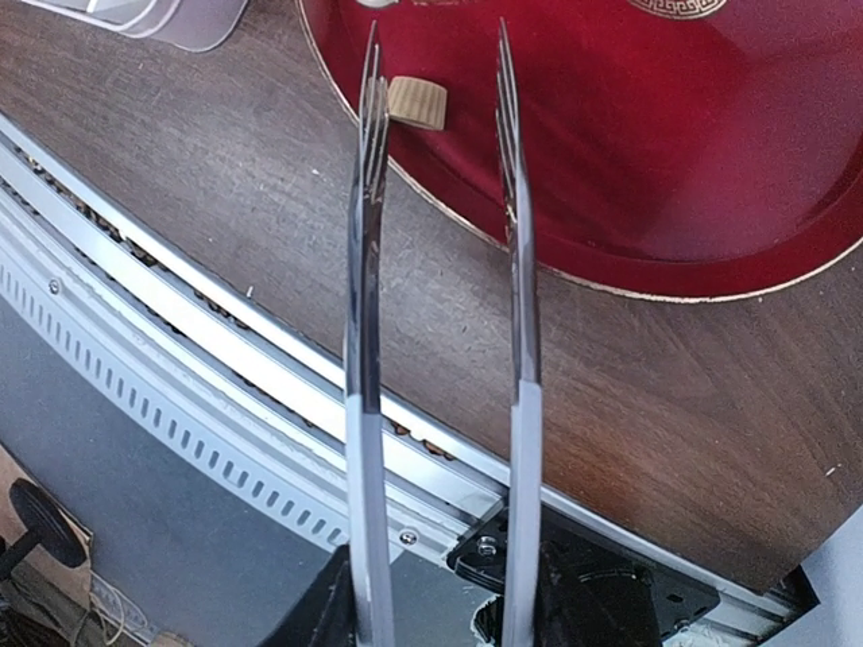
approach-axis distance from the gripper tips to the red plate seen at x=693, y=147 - 11.4 cm
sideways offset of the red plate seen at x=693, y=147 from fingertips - 10.4 cm to the right
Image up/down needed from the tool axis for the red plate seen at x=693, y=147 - Up
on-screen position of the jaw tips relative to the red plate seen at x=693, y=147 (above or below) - Below
